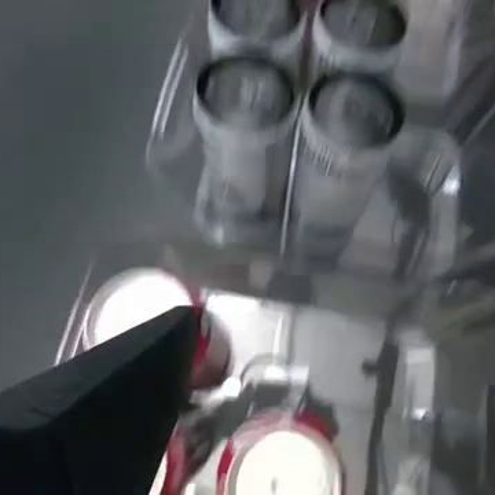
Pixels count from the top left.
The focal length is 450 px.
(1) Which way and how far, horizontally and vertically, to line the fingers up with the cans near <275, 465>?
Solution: Left: 28 mm and down: 113 mm.
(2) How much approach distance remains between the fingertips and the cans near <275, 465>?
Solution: 68 mm.
